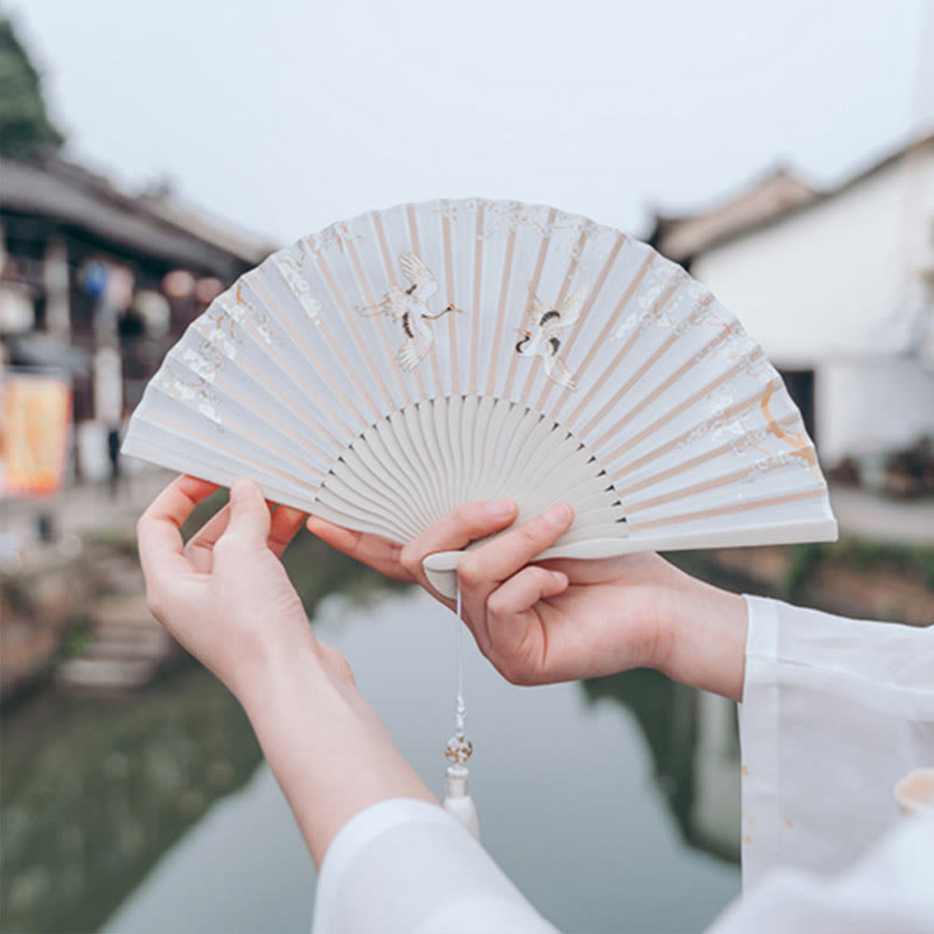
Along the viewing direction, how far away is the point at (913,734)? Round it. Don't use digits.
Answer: Sixty-eight centimetres
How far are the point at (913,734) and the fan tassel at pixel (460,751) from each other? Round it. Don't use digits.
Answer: Twenty-four centimetres
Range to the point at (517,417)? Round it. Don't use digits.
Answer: Seventy-five centimetres
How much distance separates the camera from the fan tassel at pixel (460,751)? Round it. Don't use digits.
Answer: Seventy centimetres
